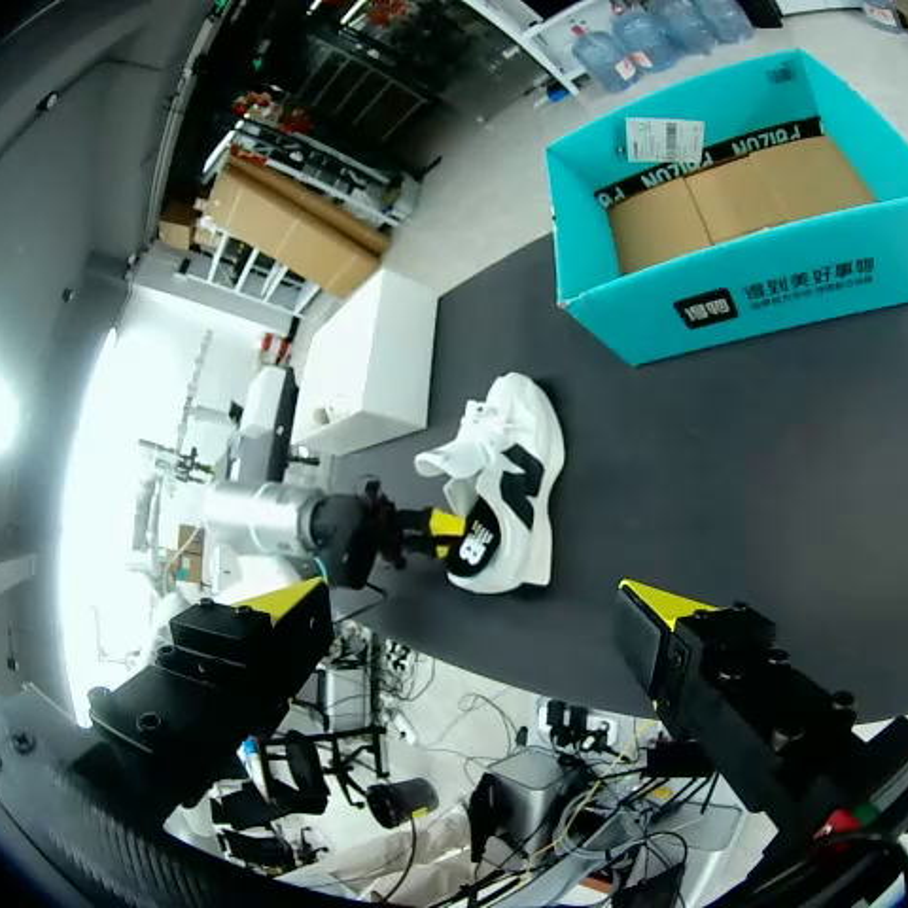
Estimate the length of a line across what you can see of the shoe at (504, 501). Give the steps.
Real size ≈ 24.1 cm
Edges: (474, 401), (529, 584)
Size in pixels = √((529 − 474)² + (584 − 401)²) = 191 px
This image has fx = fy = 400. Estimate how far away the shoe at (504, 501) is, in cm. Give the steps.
Distance from the camera = focal length × real size ÷ size in pixels = 400 × 24.1 ÷ 191 = 50.5 cm
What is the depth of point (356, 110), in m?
3.291
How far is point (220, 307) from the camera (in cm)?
418.3
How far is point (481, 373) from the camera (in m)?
0.660
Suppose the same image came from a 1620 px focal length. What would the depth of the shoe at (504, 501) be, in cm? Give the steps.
Distance from the camera = focal length × real size ÷ size in pixels = 1620 × 24.1 ÷ 191 = 204.4 cm
